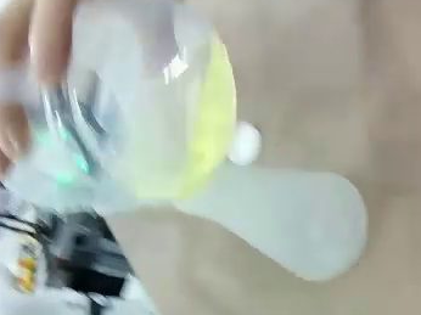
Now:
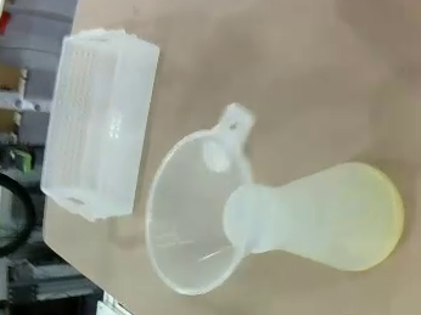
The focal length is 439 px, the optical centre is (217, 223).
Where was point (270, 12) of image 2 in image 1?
[322, 31]
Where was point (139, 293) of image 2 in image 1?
[152, 267]
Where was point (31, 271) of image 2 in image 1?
[98, 242]
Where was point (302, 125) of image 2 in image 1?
[316, 138]
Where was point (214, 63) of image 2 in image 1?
[268, 71]
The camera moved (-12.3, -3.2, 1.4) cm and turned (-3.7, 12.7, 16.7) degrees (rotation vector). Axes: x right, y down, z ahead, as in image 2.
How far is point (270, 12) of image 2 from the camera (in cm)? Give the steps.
Match in image 1: (322, 31)
Lens distortion: too large to triangulate
Depth ≈ 48.5 cm
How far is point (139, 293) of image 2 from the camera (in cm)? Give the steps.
Match in image 1: (152, 267)
Lens distortion: small
With the camera's turn undone = (152, 267) rotated by (3.7, -12.7, -16.7) degrees = (62, 273)
Disparity in x = 62 − 139 = -77 px
Pixels from centre = 62 − 217 = -155 px
Depth = (focal length × move right − pixels from centre × move ahead) ÷ disparity = (439 × (-12.3) − (-155) × 1.4) ÷ (-77) = (-5399.7 − (-217)) ÷ (-77) = -5182.7 ÷ (-77) = 67.3 cm
